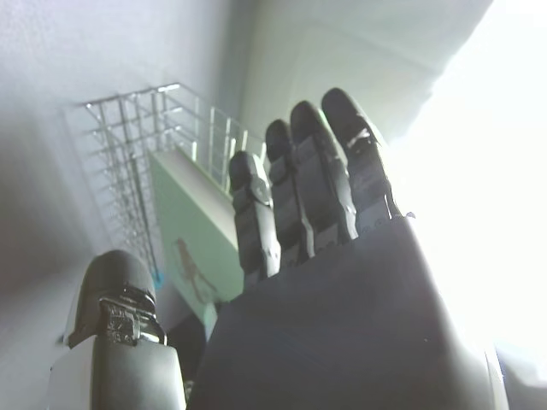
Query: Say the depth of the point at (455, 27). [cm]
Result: 31.5 cm
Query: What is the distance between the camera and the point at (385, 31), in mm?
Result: 347 mm
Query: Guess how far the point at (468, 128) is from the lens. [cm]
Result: 36.3 cm
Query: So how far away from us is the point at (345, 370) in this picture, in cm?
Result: 6.1 cm
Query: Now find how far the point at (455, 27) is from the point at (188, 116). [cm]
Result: 35.5 cm
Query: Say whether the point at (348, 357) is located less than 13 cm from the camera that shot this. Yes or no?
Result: yes
